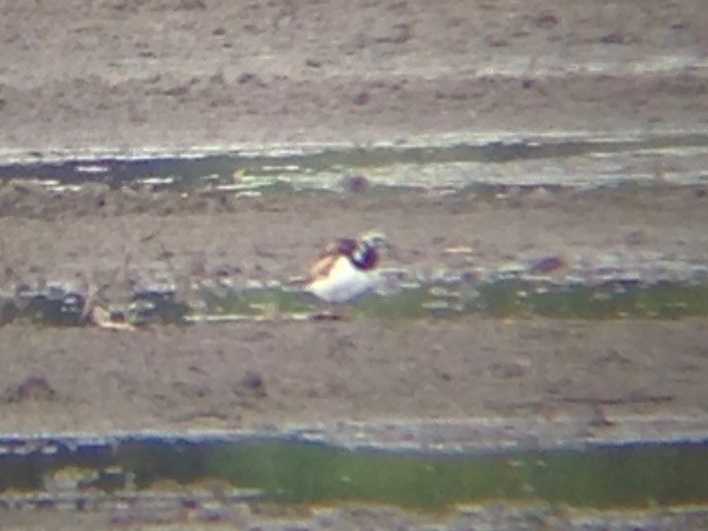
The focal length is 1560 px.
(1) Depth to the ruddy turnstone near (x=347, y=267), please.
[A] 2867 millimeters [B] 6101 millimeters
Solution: [A] 2867 millimeters
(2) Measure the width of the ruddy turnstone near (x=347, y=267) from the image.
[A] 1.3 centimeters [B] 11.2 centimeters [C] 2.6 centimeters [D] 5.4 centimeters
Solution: [B] 11.2 centimeters
